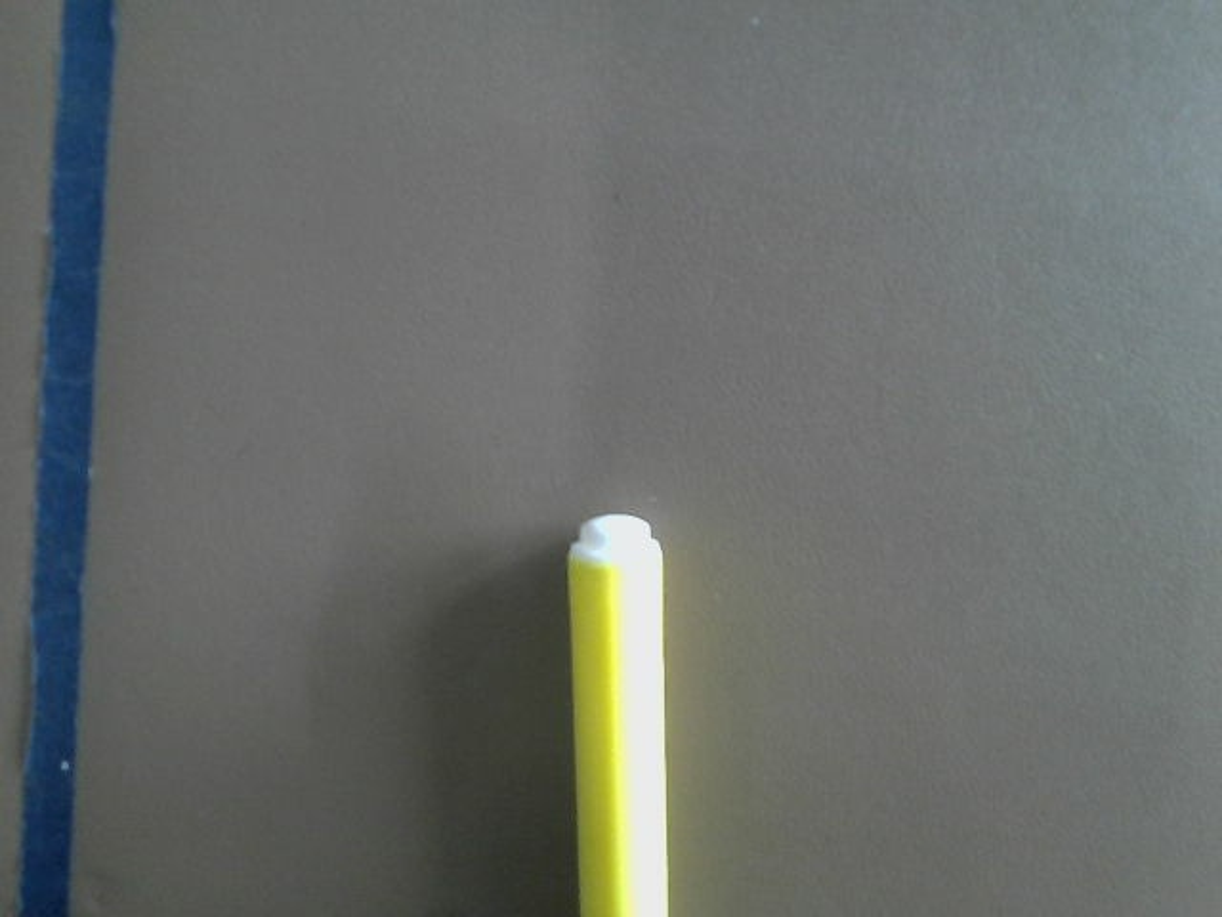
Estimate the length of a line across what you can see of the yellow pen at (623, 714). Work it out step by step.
Real size ~ 1.5 cm
Edge pixels: (575, 716), (663, 714)
Apparent size = sqrt((663 - 575)**2 + (716 - 714)**2) = 88 px
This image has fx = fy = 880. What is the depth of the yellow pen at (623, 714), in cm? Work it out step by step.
Distance = focal length * real size / apparent size = 880 * 1.5 / 88 = 15.0 cm
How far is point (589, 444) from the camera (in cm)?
15.9
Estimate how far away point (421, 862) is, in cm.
16.6
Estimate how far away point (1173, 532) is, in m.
0.158
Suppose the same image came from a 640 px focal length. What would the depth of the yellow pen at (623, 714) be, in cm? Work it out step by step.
Distance = focal length * real size / apparent size = 640 * 1.5 / 88 = 10.9 cm
